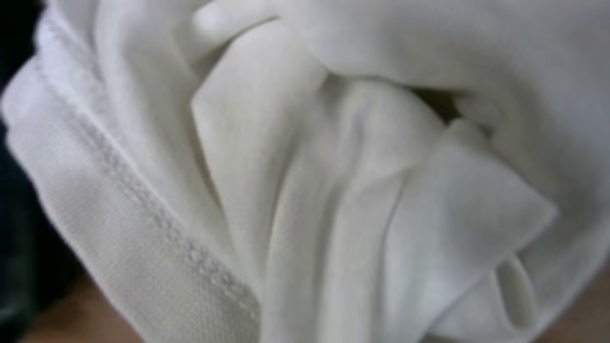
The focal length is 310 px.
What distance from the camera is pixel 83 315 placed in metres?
0.255

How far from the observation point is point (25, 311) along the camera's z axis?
22.7 cm

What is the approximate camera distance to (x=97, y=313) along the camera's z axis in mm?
253

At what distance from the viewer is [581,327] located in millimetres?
195

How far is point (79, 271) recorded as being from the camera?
24.9 cm

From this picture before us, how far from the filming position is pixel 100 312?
252 mm

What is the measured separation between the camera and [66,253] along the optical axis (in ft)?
0.760
